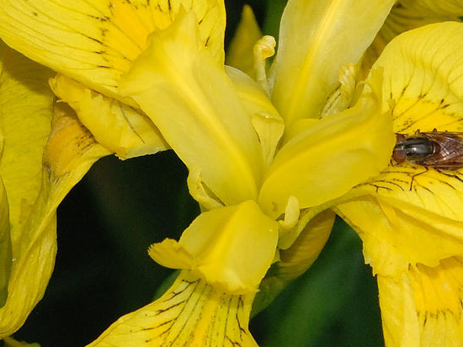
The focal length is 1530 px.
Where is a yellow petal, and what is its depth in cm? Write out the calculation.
Pixel: (29, 174)
Edges: (14, 331), (29, 61)
Size in the image = sqrt((29 - 14)^2 + (331 - 61)^2) = 270 px
Physical size ≈ 2.8 cm
Depth = focal length * physical size / size in the image = 1530 * 2.8 / 270 = 15.9 cm
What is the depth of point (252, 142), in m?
0.16
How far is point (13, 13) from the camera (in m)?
0.16
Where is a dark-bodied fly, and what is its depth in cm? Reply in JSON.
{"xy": [446, 149], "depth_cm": 15.2}
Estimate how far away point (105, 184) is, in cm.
18.4
